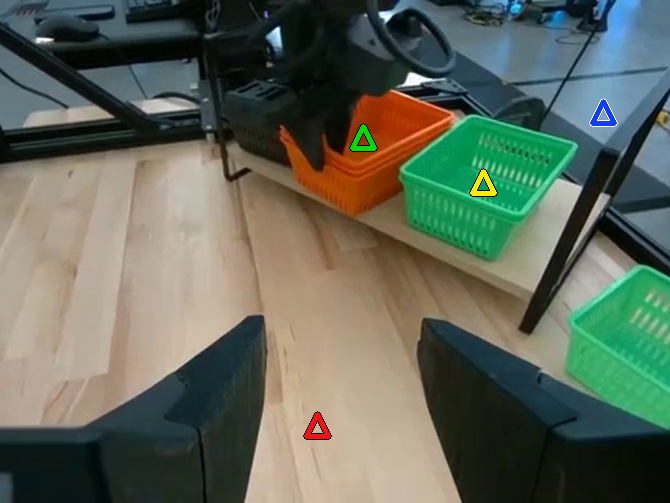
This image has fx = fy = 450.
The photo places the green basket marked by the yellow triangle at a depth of 0.512 m.
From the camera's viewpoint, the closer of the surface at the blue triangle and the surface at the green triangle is the surface at the green triangle.
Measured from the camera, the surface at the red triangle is 0.339 m away.
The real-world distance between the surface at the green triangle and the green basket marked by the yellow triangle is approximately 0.149 m.
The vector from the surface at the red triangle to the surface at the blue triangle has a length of 3.214 m.
